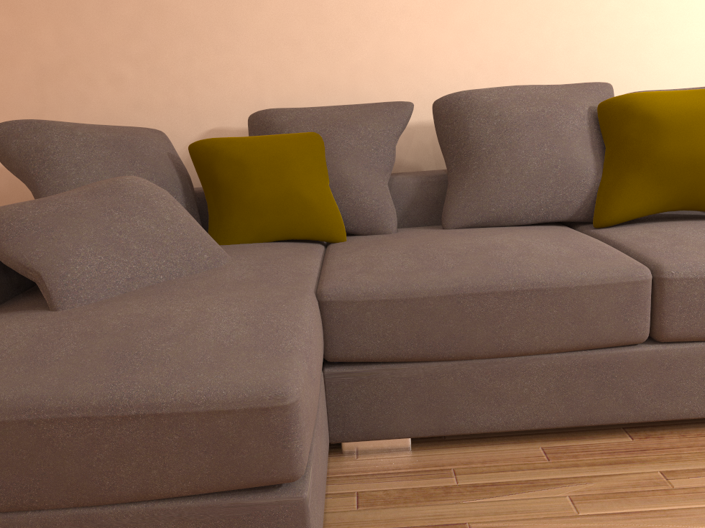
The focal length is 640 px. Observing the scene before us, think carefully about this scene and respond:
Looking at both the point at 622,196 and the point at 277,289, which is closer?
the point at 277,289

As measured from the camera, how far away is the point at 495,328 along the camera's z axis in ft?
6.16

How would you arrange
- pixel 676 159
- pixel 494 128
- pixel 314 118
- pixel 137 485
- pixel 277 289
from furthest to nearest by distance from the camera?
1. pixel 314 118
2. pixel 494 128
3. pixel 676 159
4. pixel 277 289
5. pixel 137 485

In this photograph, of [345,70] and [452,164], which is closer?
[452,164]

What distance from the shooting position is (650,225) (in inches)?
92.4

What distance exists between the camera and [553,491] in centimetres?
174

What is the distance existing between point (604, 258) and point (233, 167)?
1.43 m

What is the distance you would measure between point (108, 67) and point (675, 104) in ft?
8.29

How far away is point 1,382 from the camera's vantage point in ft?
4.32

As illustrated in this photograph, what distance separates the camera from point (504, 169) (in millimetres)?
2518

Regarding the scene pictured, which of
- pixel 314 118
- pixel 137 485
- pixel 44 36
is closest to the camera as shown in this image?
pixel 137 485

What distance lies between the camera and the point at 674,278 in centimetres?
185

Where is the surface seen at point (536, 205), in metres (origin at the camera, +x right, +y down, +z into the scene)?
(0.73, -0.23, 2.51)

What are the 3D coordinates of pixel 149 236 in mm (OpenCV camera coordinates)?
(-626, -84, 1975)

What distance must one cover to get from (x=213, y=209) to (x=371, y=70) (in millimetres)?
1111

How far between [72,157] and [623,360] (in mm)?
2022

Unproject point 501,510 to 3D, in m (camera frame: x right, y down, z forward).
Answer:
(0.40, 0.65, 1.68)

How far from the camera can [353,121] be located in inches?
108

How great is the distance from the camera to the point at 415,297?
1.86 meters

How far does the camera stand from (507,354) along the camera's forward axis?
6.25 ft

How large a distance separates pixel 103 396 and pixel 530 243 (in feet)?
4.71

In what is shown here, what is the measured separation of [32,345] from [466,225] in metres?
1.66

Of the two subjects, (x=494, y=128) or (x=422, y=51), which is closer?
(x=494, y=128)
